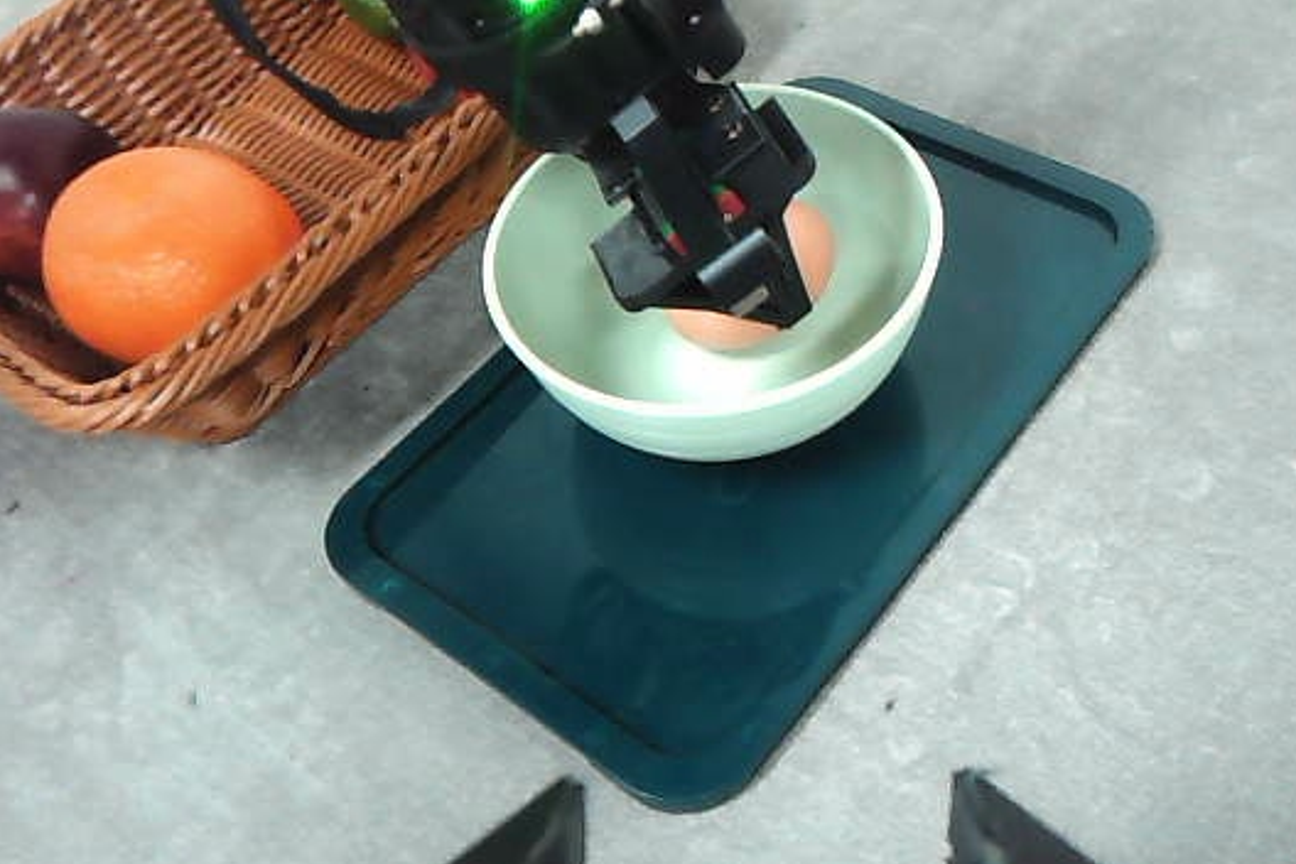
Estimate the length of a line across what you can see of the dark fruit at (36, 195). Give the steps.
Physical size ≈ 5.7 cm
Edges: (36, 109), (36, 278)
Size in the image = 278 - 109 = 169 px
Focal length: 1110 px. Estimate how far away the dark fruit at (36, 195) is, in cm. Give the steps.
Depth = focal length × physical size / size in the image = 1110 × 5.7 / 169 = 37.4 cm
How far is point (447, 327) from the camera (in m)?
0.40
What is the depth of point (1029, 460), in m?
0.35
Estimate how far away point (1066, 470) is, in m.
0.34
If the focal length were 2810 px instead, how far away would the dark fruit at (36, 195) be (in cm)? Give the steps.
Depth = focal length × physical size / size in the image = 2810 × 5.7 / 169 = 94.8 cm
